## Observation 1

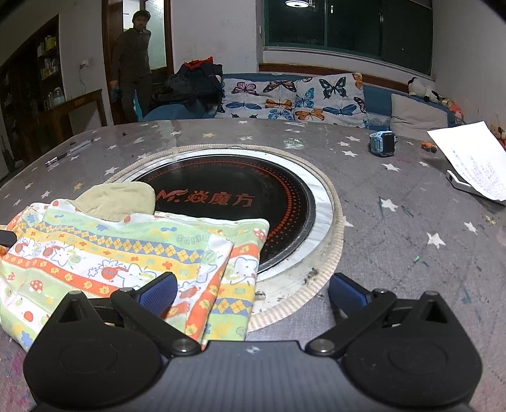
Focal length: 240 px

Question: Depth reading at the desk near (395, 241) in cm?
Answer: Around 18.9 cm.

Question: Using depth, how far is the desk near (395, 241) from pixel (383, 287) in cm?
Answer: Around 6.0 cm.

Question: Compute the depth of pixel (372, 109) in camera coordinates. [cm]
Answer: Around 161.2 cm.

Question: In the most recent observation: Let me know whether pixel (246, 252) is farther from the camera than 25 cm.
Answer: No.

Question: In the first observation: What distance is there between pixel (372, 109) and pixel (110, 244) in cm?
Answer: Around 203.6 cm.

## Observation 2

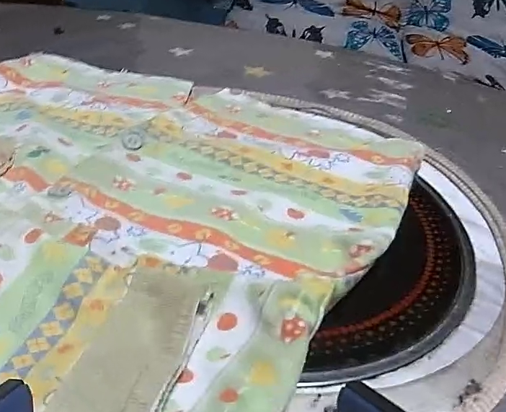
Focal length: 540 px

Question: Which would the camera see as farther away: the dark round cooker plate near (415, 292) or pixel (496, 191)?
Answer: Pixel (496, 191).

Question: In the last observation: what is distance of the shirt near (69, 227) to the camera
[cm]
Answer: Around 24.2 cm.

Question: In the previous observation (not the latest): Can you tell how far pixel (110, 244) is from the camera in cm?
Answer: Around 17.0 cm.

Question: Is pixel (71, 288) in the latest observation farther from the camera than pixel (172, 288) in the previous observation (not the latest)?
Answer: Yes.

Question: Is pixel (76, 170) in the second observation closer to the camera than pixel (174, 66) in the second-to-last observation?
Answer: Yes.

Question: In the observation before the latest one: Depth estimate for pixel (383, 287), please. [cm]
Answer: Around 15.1 cm.

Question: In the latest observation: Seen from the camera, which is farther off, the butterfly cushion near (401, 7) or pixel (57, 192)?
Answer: The butterfly cushion near (401, 7).

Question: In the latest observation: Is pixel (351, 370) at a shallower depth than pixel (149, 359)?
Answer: No.

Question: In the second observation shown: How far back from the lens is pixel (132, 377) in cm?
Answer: Around 17.1 cm.

